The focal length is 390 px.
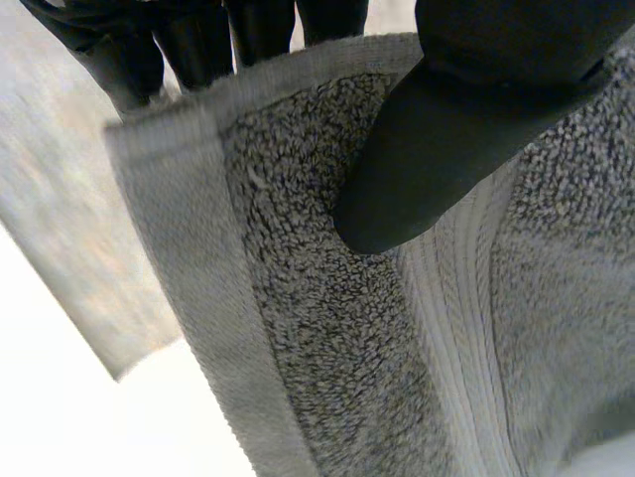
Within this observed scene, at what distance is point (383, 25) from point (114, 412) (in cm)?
81.3

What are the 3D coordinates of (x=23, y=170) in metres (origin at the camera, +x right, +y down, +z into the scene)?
(-0.458, -0.111, 0.598)

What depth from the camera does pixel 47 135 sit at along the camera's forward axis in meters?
0.599

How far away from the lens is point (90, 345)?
2.201ft

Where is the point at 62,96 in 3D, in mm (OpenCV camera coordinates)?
(-397, -224, 598)

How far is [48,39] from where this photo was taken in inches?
22.94

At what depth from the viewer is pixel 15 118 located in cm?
58.4

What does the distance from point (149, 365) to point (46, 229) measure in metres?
0.280

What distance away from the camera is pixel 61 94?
1.957ft

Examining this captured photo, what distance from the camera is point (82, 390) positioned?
1.881ft

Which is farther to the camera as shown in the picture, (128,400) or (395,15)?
(395,15)

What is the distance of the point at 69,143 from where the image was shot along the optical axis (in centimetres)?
61.1

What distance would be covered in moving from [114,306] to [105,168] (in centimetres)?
23.6

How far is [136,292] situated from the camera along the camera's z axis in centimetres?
68.0

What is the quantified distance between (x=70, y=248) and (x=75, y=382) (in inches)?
8.37

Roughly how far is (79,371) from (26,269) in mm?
177

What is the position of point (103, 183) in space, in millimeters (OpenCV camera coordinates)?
(-352, -96, 635)

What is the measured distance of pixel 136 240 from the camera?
0.665 metres

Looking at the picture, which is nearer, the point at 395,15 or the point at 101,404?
the point at 101,404

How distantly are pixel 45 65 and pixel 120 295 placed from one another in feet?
1.241
